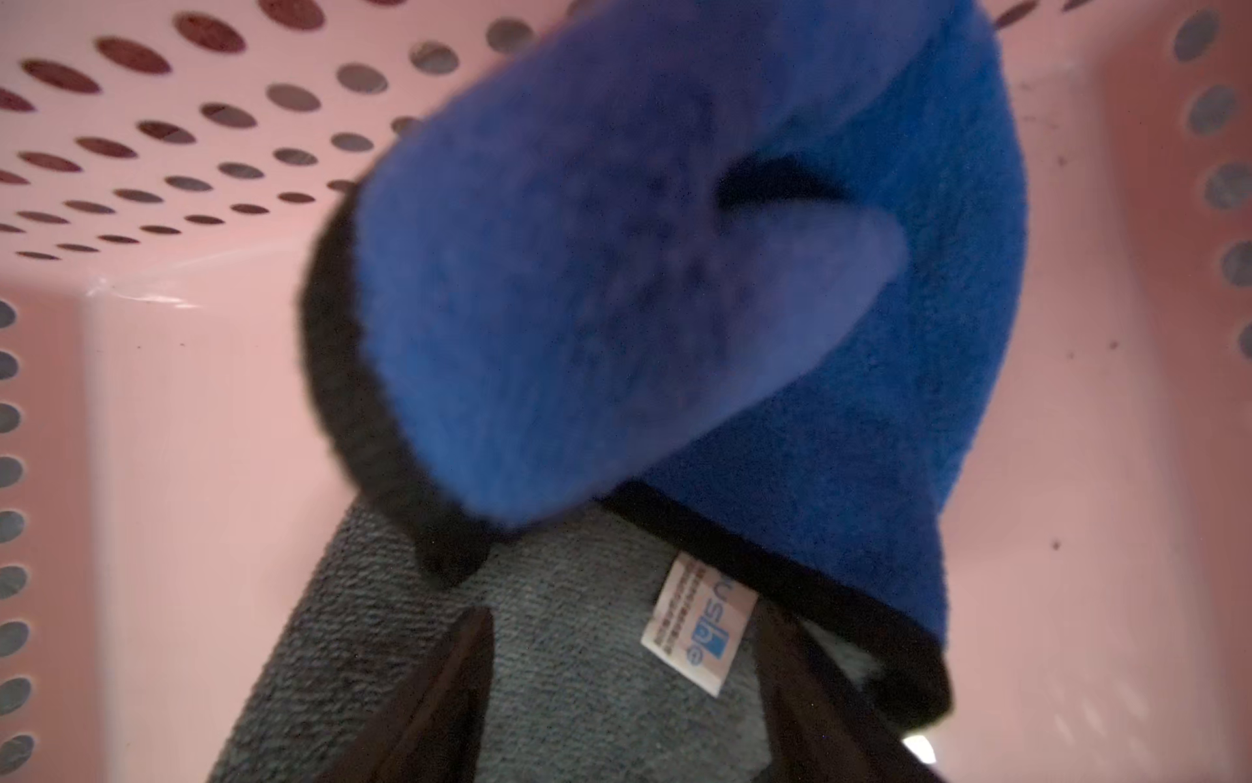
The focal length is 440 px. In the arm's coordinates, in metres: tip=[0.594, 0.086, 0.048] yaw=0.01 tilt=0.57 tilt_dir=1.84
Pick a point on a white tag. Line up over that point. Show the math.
White tag: pixel (693, 634)
Where the gripper would land: (632, 602)
Gap right in the image: about 0.015 m
Gap up in the image: about -0.005 m
Image right, in the arm's axes = (cos(yaw), sin(yaw)) = (cos(0.01), sin(0.01)) = (1.000, 0.010)
Image up, in the arm's axes = (-sin(yaw), cos(yaw)) = (-0.010, 1.000)
Move = gap right * image right + gap up * image up = 0.015 * (1.000, 0.010) + (-0.005) * (-0.010, 1.000) = (0.015, -0.005) m
New position = tip + move = (0.594, 0.086) + (0.015, -0.005) = (0.609, 0.081) m
Length of the move = sqrt(0.015^2 + (-0.005)^2) = 0.016 m
Lined up already (within 0.02 m)? 0.016 < 0.02, so yes
